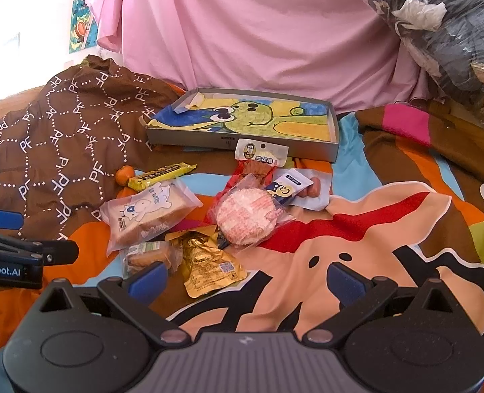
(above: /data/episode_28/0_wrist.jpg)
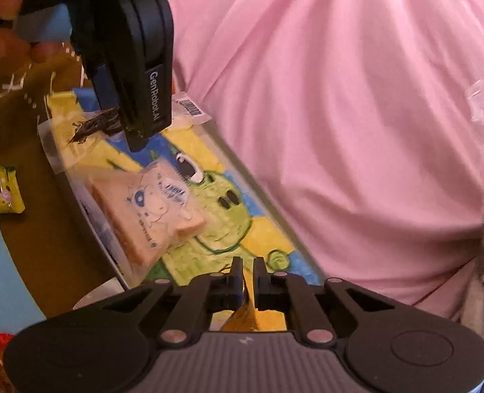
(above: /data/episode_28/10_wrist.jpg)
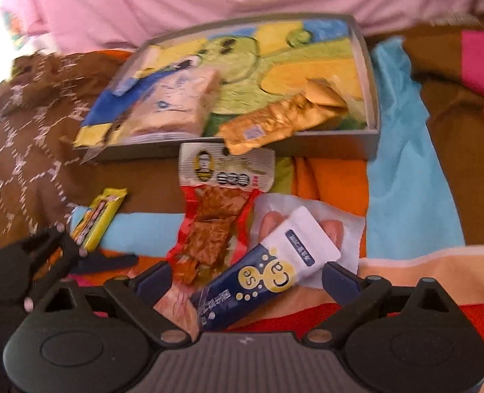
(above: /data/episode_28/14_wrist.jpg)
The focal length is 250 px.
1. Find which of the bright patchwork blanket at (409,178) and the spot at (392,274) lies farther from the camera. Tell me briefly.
I think the bright patchwork blanket at (409,178).
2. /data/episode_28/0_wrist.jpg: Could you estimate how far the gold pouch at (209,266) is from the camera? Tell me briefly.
About 0.242 m from the camera.
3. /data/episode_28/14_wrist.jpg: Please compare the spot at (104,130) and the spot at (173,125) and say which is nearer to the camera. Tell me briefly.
I'd say the spot at (173,125).
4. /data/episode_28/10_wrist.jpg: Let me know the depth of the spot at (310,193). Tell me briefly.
Roughly 0.339 m.
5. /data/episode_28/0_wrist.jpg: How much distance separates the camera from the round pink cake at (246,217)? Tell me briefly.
Depth: 0.281 m.
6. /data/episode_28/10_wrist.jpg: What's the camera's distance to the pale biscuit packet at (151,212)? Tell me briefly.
0.183 m or so.
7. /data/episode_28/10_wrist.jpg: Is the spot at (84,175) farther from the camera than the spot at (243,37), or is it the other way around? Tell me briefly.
That would be the spot at (243,37).
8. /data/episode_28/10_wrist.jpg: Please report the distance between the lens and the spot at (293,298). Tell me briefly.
It's 0.077 m away.
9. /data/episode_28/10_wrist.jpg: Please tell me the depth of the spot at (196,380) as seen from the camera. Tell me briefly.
That's 0.040 m.
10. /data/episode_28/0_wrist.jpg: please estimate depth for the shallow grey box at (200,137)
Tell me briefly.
It's roughly 0.406 m from the lens.
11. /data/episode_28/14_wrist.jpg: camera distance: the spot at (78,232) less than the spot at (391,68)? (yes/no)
no
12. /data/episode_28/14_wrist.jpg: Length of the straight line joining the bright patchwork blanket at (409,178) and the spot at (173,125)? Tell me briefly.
approx 0.207 m
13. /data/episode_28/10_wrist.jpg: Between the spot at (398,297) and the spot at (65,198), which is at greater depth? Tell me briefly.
My answer is the spot at (398,297).
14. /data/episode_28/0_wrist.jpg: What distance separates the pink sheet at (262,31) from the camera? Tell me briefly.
0.512 m, roughly.
